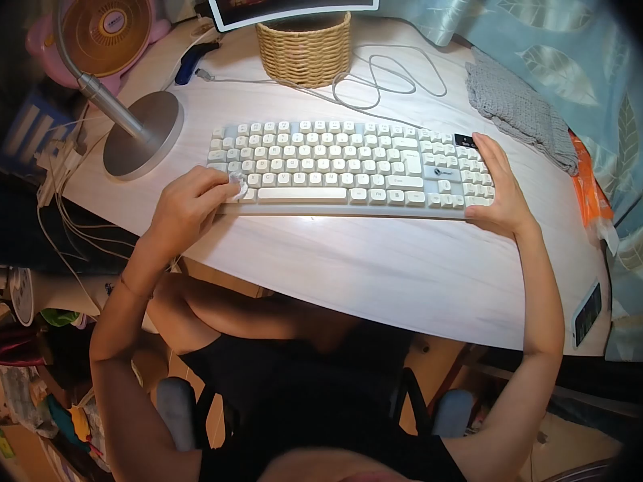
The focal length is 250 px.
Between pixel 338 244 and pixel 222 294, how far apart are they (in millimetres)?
287

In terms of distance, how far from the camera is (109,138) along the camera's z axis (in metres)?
0.301

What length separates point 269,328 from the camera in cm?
48.6

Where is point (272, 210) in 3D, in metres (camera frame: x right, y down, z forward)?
(-0.059, -0.036, 0.290)

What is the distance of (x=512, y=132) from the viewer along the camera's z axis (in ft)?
1.077

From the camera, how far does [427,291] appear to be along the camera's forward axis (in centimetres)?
28.0

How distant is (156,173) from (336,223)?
0.281m

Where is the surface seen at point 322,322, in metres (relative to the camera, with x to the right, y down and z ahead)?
(0.003, 0.177, 0.515)

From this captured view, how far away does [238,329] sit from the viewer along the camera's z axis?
0.469 meters

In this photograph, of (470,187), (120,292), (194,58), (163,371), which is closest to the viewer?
(120,292)

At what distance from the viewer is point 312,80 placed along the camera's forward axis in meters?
0.320

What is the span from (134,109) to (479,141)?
592mm

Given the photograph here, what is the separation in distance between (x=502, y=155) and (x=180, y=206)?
42.4 cm

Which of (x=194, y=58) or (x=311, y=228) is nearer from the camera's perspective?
(x=311, y=228)

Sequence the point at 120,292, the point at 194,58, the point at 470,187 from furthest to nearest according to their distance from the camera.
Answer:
1. the point at 194,58
2. the point at 470,187
3. the point at 120,292

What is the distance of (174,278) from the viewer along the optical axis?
1.386 ft

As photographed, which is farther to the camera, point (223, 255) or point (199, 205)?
point (223, 255)

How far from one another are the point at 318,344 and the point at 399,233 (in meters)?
0.344

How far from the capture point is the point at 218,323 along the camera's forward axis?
1.494 feet

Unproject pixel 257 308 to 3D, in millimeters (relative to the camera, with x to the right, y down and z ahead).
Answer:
(-128, 137, 475)

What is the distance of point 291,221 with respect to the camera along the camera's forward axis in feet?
0.973

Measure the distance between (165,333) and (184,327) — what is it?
0.053 metres
